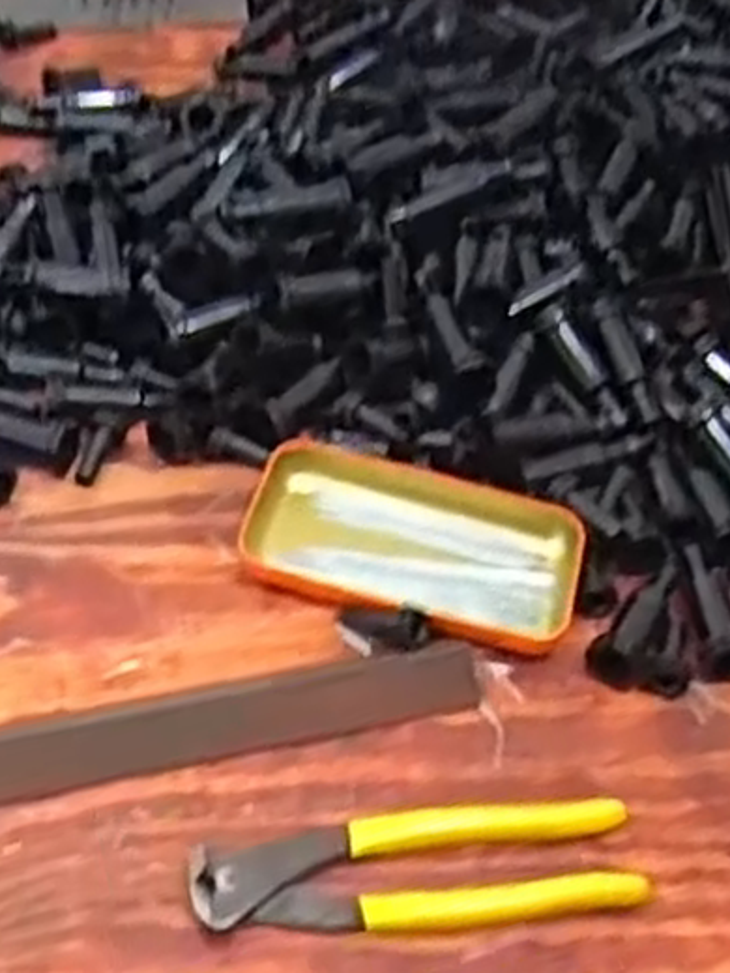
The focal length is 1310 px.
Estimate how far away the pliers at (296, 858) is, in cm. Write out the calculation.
Edge pixels: (196, 919), (642, 875)
Real size parallel to the image plane ≈ 16.2 cm
Apparent size = sqrt((642 - 196)^2 + (919 - 875)^2) = 448 px
Depth = focal length * real size / apparent size = 1310 * 16.2 / 448 = 47.4 cm
